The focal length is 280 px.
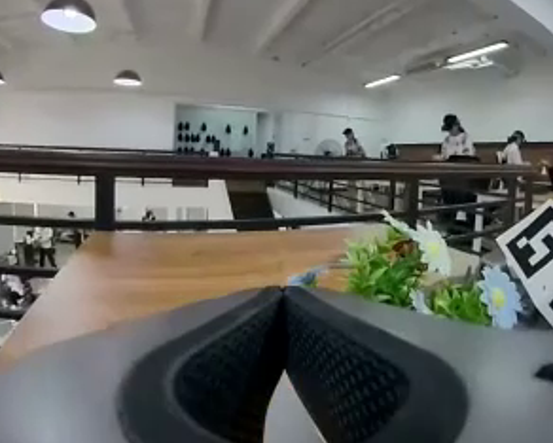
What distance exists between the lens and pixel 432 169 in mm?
1253

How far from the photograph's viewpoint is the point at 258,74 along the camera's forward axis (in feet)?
19.170

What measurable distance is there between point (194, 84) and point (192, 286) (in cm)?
618.0

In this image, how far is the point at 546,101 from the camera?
3.510m

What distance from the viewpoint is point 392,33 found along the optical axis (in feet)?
13.722

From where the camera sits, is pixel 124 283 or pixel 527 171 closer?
pixel 124 283

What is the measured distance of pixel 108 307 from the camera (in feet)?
1.421

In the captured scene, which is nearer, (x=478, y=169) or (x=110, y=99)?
(x=478, y=169)

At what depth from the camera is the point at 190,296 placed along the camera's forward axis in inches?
19.87

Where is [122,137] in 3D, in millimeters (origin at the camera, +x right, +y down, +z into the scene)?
(-3426, -1719, 5666)

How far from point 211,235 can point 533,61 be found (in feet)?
20.134

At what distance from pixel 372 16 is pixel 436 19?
1116 millimetres

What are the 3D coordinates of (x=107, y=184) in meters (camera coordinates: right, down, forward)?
(-0.546, -0.098, 0.846)

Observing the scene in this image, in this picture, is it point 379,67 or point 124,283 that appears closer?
point 124,283

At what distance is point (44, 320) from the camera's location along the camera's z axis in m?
0.361

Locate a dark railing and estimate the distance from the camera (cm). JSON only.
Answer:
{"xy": [61, 165], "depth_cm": 78.2}

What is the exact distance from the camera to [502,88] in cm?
404.6

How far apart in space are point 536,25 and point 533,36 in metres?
0.227
